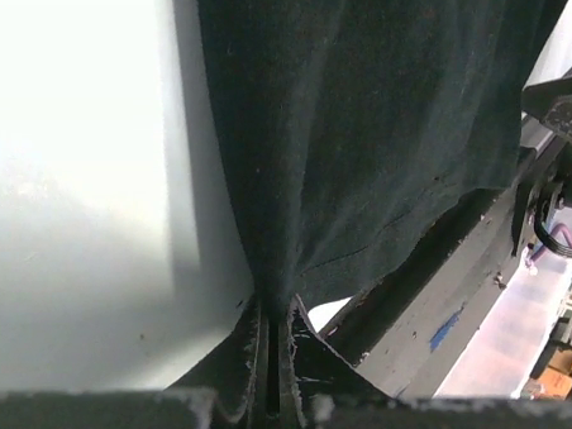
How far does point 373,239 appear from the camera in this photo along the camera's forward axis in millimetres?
182

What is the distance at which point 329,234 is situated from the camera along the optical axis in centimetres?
15.4

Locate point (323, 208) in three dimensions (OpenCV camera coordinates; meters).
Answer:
(0.011, -0.002, 0.147)

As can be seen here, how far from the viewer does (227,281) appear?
0.136 meters

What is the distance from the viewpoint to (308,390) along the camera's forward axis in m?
0.075

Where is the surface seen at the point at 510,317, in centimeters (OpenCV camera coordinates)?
(22.8, 10.4, 49.6)

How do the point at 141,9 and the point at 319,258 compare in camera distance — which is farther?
the point at 319,258

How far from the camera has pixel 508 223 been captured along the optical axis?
1.183 feet

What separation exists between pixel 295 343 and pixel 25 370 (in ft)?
0.178

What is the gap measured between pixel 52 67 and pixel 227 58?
3.6cm

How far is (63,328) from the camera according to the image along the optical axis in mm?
99

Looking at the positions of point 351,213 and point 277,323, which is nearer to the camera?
point 277,323

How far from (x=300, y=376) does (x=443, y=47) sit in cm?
11.9

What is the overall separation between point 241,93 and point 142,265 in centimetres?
4.4

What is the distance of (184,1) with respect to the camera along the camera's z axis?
0.101m

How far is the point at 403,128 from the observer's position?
16.0 cm

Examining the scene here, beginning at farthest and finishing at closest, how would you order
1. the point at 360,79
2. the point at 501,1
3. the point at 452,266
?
the point at 452,266 → the point at 501,1 → the point at 360,79
